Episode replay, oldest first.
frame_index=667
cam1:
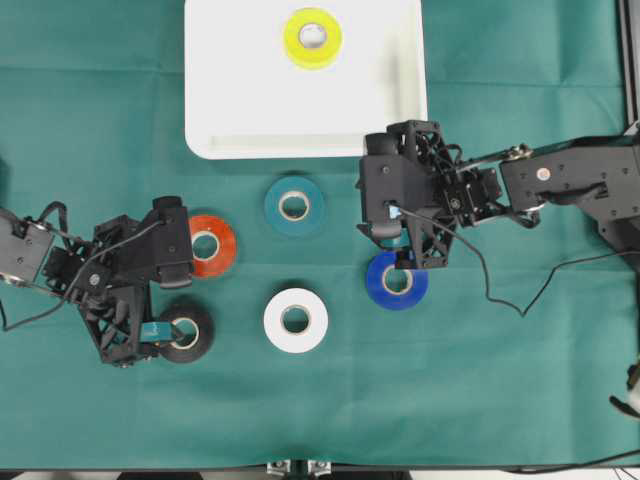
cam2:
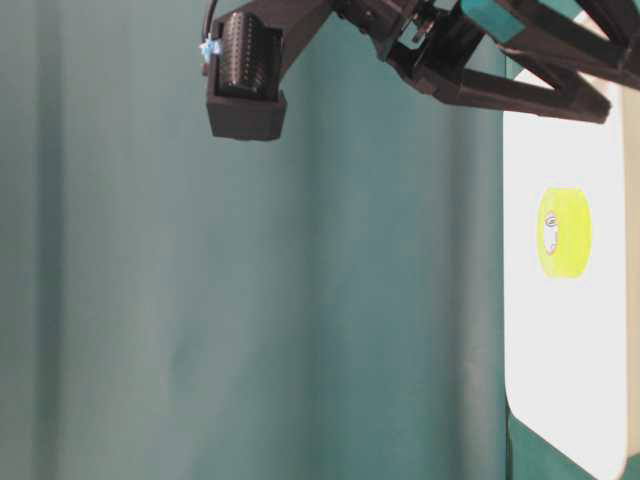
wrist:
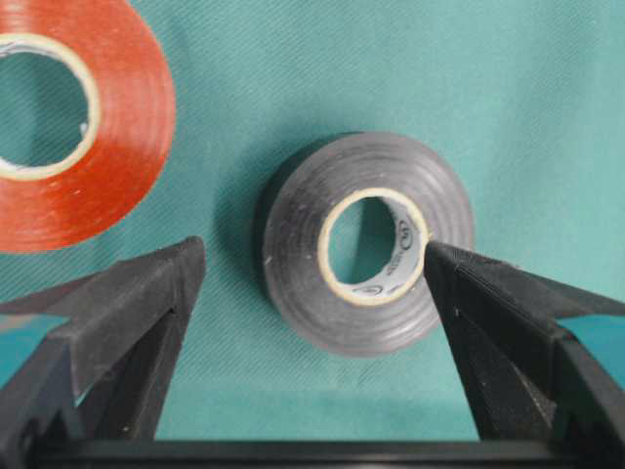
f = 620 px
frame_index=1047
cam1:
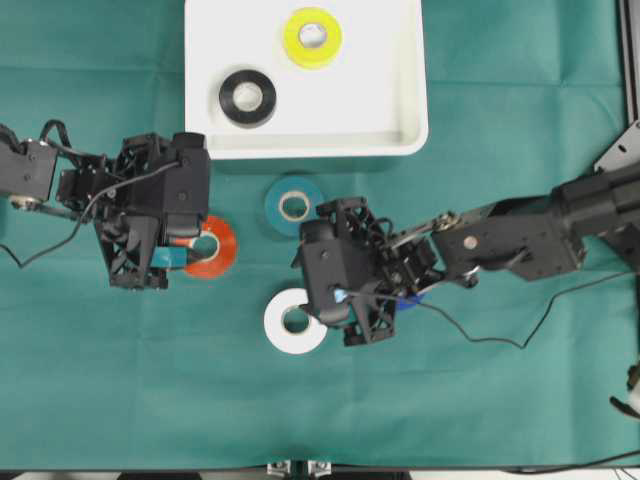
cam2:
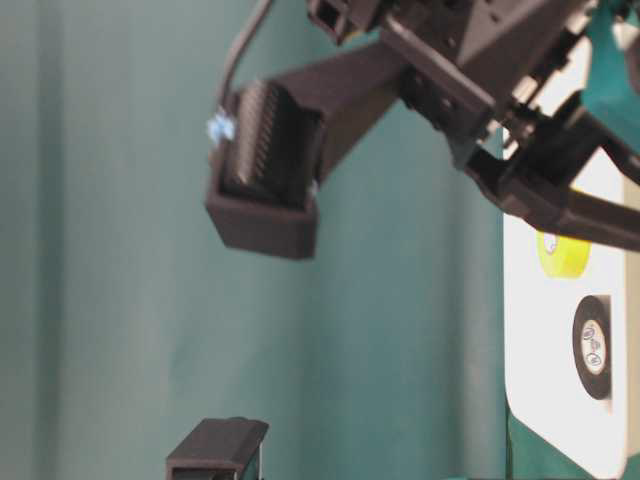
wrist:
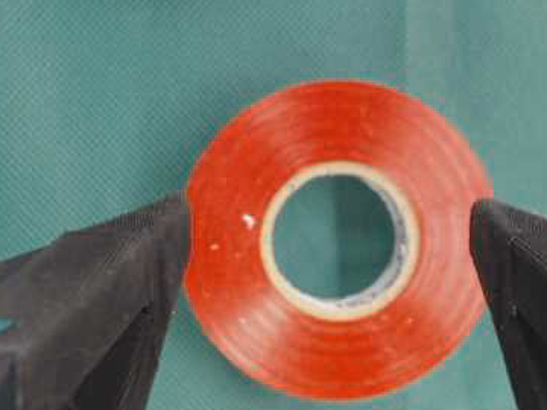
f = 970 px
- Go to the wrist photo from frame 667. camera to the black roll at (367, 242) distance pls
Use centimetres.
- 21.0 cm
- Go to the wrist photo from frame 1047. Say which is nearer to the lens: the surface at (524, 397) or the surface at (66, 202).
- the surface at (524, 397)
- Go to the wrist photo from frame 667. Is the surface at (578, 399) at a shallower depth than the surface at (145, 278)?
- yes
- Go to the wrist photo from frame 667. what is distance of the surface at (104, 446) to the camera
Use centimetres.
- 8.5 cm
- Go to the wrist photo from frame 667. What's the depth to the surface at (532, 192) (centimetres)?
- 22.8 cm
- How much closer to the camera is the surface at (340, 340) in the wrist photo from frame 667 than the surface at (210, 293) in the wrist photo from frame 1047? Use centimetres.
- 3.0 cm
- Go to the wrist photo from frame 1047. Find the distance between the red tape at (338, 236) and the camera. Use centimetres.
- 24.1 cm
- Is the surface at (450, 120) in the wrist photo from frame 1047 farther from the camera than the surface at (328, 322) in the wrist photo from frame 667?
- yes
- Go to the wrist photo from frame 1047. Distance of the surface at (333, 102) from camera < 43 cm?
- yes
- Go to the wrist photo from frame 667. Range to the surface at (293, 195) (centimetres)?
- 18.4 cm
